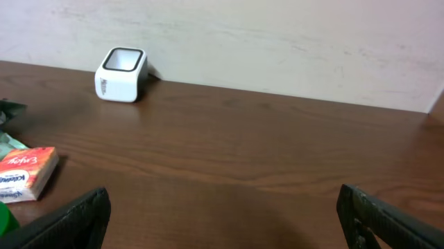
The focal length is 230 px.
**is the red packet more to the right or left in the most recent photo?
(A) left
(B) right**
A

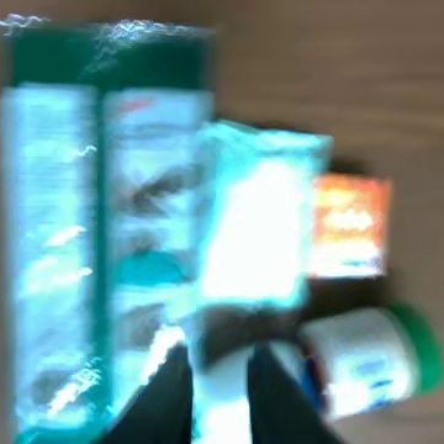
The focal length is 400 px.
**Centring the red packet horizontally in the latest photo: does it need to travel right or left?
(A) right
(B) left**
B

